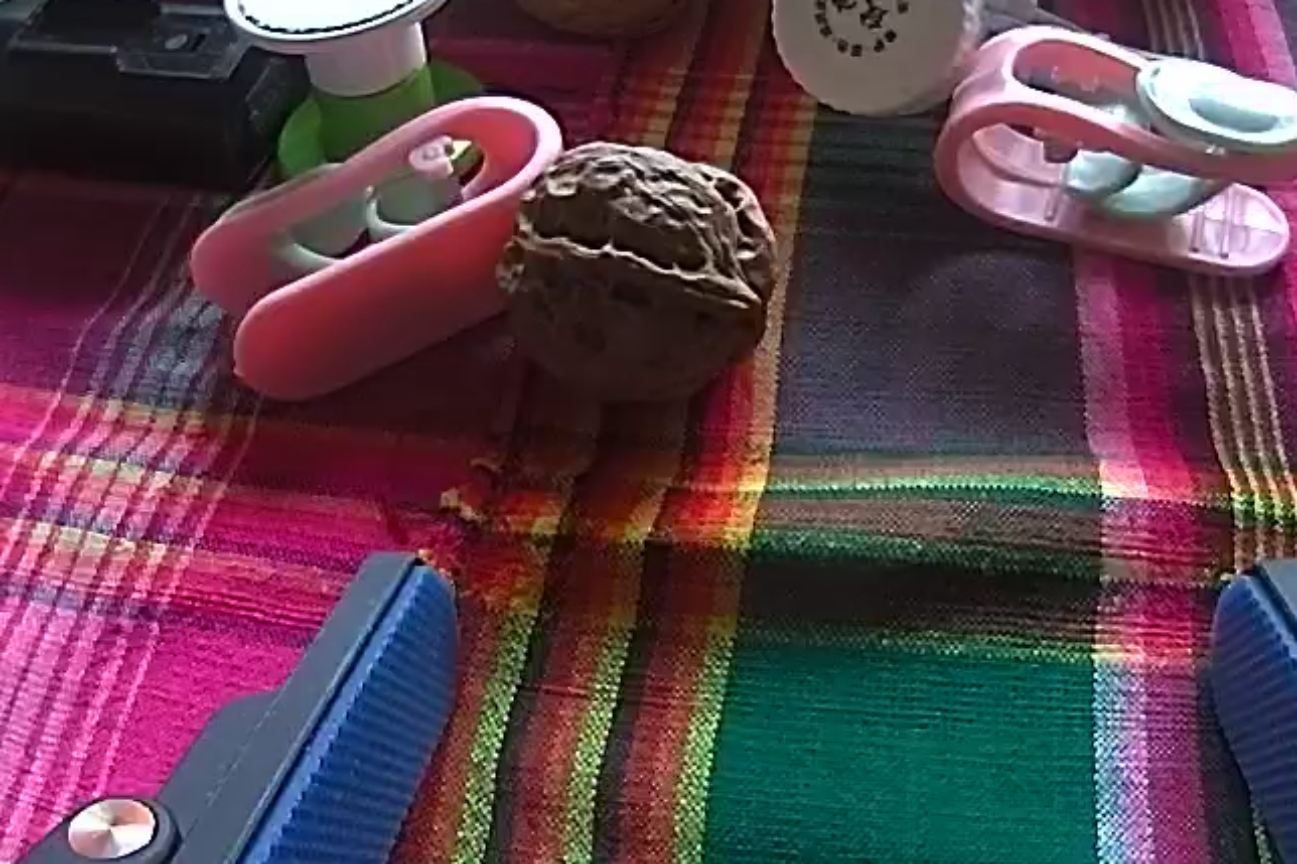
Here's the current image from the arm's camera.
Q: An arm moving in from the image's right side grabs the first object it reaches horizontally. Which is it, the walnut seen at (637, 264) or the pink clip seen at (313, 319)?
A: the walnut
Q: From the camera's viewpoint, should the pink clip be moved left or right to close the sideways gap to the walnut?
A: right
